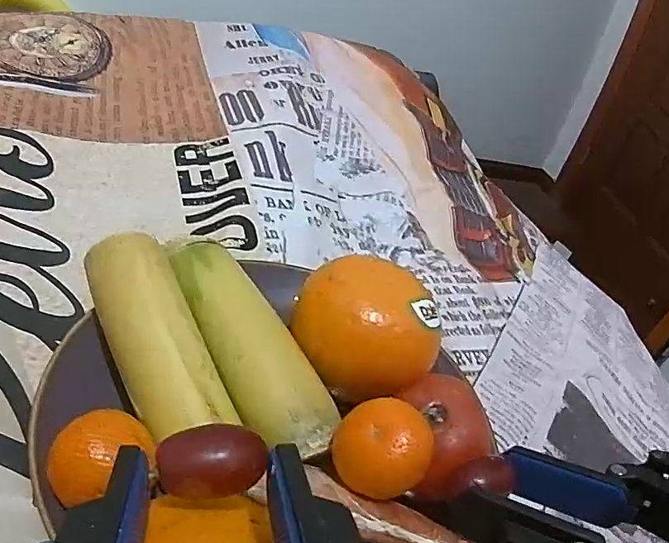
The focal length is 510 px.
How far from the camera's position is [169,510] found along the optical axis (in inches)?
4.47

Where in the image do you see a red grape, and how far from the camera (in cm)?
[212, 460], 10.7 cm

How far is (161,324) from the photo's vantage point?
0.18 meters

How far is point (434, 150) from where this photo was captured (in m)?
0.45

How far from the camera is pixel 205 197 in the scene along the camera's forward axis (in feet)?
1.04

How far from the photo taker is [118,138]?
33.8 centimetres

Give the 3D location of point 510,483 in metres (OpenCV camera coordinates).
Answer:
(0.068, 0.073, 0.166)

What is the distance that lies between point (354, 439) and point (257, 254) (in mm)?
153

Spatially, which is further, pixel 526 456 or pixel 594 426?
pixel 594 426

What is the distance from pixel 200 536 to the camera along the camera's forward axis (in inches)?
4.23

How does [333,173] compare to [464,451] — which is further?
[333,173]

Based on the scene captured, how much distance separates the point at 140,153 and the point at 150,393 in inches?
8.97

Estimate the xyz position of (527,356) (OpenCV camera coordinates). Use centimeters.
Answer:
(12.4, 5.0, 30.5)

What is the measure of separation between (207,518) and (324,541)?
0.156 ft

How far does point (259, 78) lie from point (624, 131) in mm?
1910

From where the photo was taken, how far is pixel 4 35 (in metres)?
0.35

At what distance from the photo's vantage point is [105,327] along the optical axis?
0.18 meters

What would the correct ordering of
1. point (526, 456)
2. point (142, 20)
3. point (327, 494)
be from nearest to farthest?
1. point (327, 494)
2. point (526, 456)
3. point (142, 20)

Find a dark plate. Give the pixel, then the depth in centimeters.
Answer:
[80,345], 18.4 centimeters
